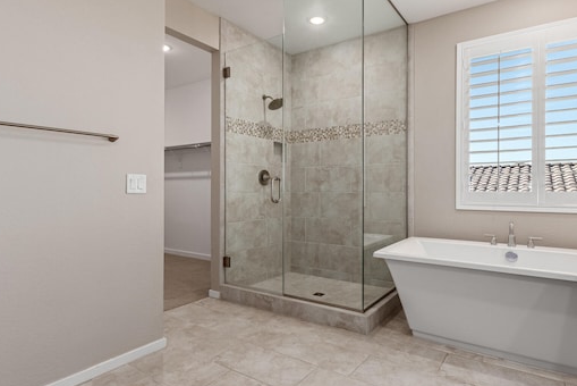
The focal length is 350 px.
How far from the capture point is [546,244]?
2.68 meters

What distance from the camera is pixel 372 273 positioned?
2736 mm

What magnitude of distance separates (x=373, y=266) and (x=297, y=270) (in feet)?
2.45

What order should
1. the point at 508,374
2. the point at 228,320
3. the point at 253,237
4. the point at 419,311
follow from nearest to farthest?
the point at 508,374 < the point at 419,311 < the point at 228,320 < the point at 253,237

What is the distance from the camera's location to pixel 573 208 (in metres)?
2.56

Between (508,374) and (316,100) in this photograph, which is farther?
(316,100)

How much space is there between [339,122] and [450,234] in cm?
143

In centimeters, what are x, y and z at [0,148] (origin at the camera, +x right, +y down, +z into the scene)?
(-131, -21, 169)

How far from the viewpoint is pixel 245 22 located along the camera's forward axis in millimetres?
3498

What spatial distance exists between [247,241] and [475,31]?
2826 mm

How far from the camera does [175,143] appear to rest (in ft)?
18.8

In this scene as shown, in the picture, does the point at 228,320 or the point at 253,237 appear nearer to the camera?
the point at 228,320

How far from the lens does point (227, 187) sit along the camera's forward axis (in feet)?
11.1

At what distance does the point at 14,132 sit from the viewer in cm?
172

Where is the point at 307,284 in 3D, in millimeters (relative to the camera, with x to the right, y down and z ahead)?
(175, 800, 3100)

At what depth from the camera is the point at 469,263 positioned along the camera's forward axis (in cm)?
206

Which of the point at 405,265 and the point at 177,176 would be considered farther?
the point at 177,176

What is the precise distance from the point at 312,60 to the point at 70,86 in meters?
1.84

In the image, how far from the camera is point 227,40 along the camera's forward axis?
3.47 metres

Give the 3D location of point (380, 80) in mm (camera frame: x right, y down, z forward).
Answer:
(778, -952, 2910)

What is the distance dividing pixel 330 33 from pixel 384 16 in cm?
51

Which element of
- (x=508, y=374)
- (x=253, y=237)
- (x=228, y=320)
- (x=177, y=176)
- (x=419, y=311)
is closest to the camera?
(x=508, y=374)

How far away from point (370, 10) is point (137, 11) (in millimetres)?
1696
